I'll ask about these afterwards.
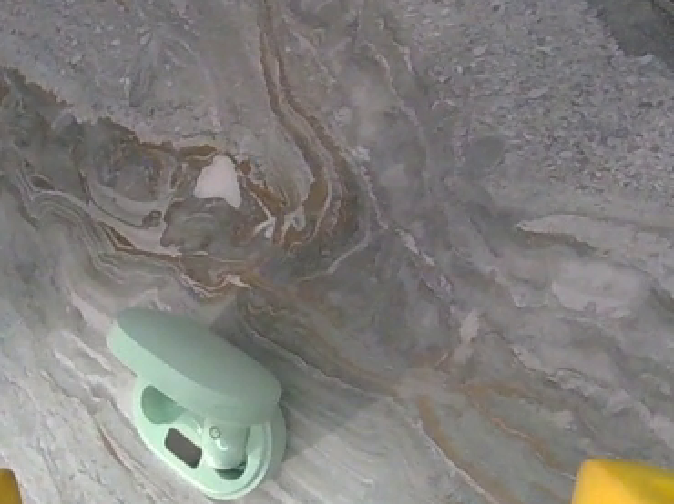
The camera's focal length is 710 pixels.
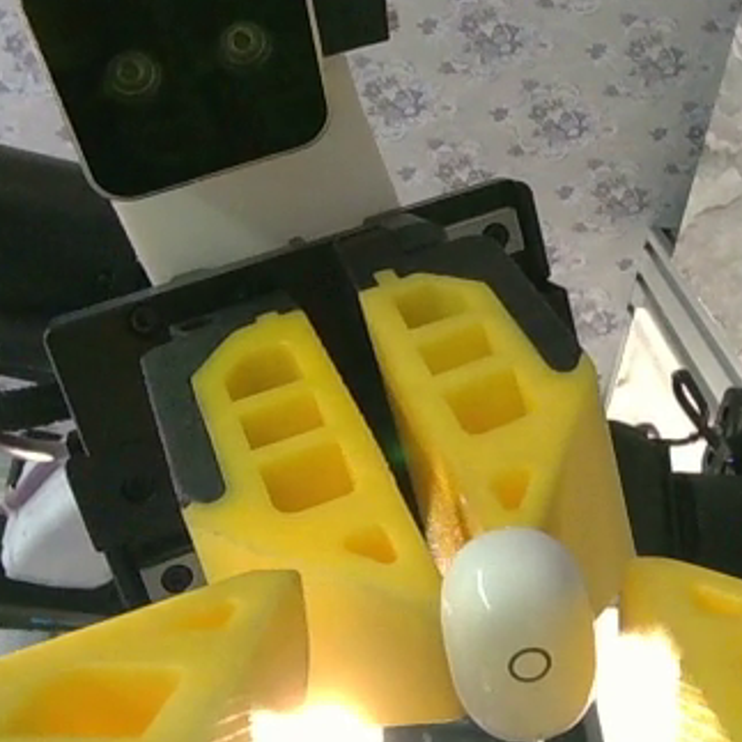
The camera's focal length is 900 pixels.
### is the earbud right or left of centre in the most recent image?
right

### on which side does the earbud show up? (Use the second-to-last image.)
left

